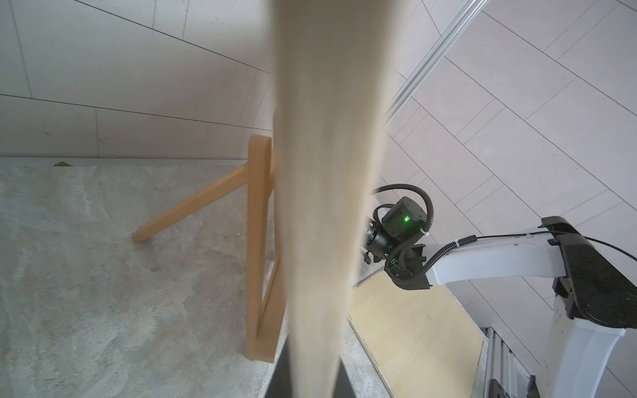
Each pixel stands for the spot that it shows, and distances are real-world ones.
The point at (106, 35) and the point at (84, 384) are 37.0 cm apart.
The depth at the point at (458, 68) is 65.5 cm.
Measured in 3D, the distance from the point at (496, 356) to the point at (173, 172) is 89.3 cm.
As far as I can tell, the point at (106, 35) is 28.1 cm from the camera.
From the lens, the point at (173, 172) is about 39.6 cm away.
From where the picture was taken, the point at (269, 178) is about 17.1 cm away.
